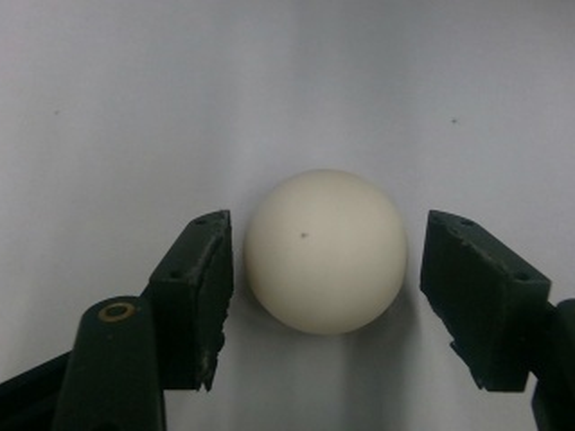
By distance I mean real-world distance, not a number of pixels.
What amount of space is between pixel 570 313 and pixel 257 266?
2.21 inches

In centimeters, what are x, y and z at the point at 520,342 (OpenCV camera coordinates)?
(4.1, 2.2, 6.7)

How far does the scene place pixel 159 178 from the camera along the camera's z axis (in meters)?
0.12

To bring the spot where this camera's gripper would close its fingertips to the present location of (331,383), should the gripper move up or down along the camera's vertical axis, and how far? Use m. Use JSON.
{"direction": "down", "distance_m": 0.039}

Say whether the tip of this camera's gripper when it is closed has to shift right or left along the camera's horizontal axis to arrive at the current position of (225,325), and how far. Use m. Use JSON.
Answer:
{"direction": "left", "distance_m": 0.030}

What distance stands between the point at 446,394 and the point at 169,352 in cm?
7.8

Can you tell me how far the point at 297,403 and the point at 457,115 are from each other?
105 millimetres

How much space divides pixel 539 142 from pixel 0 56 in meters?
0.19

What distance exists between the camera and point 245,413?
103mm

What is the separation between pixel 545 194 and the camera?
124mm

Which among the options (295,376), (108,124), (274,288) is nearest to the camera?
(274,288)

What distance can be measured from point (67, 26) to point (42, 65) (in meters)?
0.02

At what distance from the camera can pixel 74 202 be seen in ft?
0.40

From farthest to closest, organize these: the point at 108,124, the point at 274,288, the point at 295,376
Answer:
the point at 108,124 > the point at 295,376 > the point at 274,288

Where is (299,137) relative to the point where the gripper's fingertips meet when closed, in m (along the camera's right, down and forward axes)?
(-0.008, -0.032, 0.017)

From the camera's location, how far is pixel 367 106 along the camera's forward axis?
13.3cm

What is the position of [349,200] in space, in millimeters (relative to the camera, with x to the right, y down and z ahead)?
(13, -3, 82)

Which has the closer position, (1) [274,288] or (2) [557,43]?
(1) [274,288]

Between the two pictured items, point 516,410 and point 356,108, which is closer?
point 516,410

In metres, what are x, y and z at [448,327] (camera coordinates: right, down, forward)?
(0.035, 0.024, 0.084)

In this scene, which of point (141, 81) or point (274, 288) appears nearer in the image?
point (274, 288)

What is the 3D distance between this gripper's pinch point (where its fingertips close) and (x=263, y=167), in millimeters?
32

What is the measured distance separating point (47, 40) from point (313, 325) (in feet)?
0.46

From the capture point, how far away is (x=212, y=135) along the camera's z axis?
0.13 metres

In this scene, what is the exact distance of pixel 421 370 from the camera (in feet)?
0.35

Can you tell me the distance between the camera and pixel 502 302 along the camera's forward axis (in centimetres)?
6.6

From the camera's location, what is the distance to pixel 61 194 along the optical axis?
0.12 m
